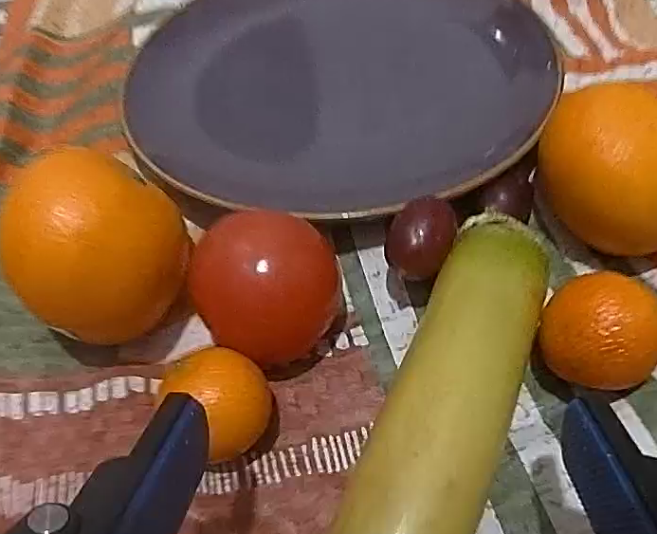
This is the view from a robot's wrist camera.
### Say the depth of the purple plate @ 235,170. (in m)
I'd say 0.213 m.

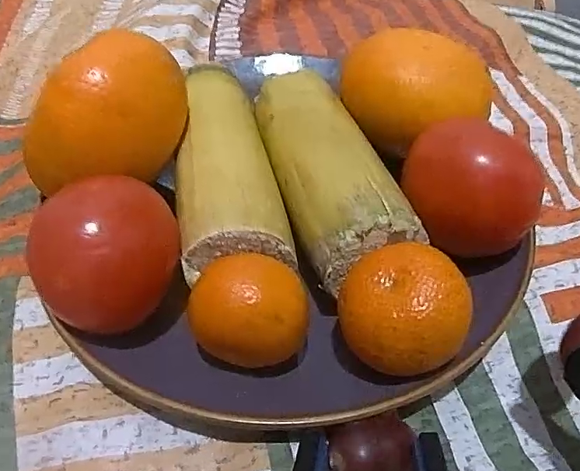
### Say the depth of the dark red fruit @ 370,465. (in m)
I'd say 0.108 m.

